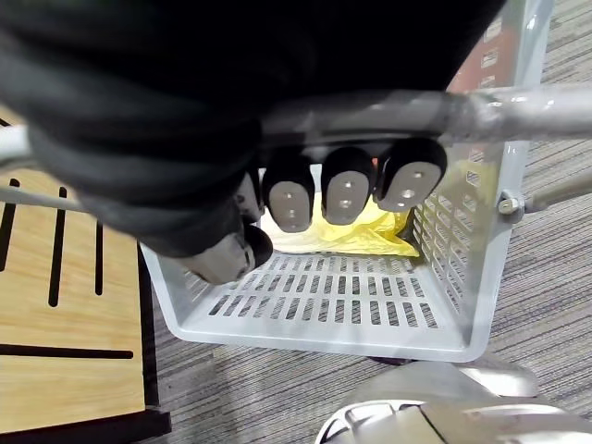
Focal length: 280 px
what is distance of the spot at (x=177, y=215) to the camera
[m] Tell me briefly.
The camera sees the spot at (x=177, y=215) at a depth of 0.061 m.
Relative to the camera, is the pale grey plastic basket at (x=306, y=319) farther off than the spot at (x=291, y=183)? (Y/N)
Y
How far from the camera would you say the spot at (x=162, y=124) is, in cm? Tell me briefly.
The range from the camera to the spot at (x=162, y=124) is 4.6 cm.
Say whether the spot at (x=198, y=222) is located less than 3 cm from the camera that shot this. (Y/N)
N
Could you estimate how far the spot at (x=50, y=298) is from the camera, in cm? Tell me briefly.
Along the camera's viewing axis, the spot at (x=50, y=298) is 56.5 cm out.
